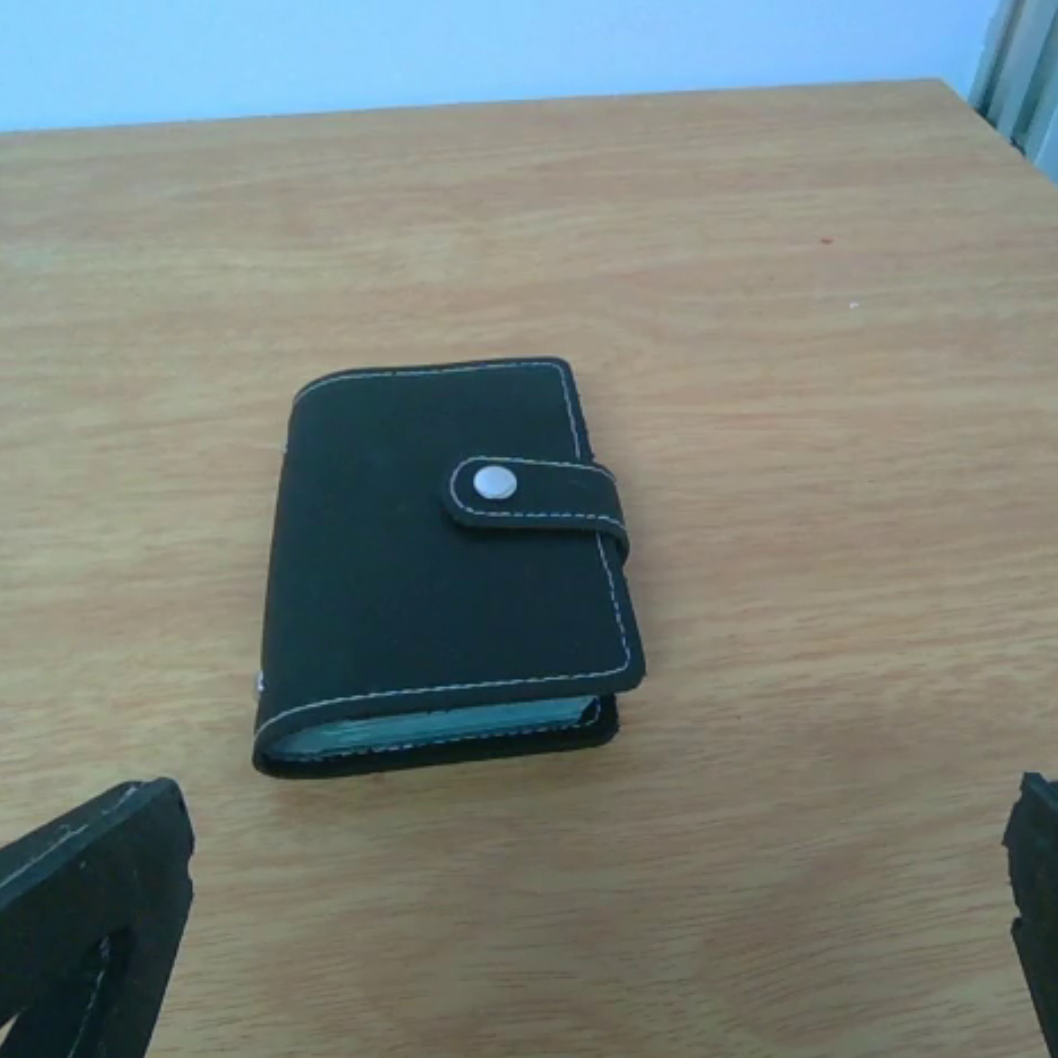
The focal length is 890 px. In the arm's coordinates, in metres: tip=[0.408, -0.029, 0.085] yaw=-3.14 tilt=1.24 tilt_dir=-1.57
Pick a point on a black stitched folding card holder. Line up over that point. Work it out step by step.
Black stitched folding card holder: pixel (451, 621)
Where the gripper would land: (590, 1034)
Gap right in the picture: about -0.029 m
Gap up in the picture: about 0.069 m
Picture right, in the arm's axes = (cos(yaw), sin(yaw)) = (cos(-3.14), sin(-3.14)) = (-1.000, -0.002)
Picture up, in the arm's axes = (-sin(yaw), cos(yaw)) = (0.002, -1.000)
Move = gap right * picture right + gap up * picture up = -0.029 * (-1.000, -0.002) + 0.069 * (0.002, -1.000) = (0.029, -0.069) m
Goal = tip + move = (0.408, -0.029) + (0.029, -0.069) = (0.437, -0.098) m
Distance to move = sqrt(0.029^2 + (-0.069)^2) = 0.075 m
Already lined up (within 0.02 m)? 0.075 >= 0.02, so no
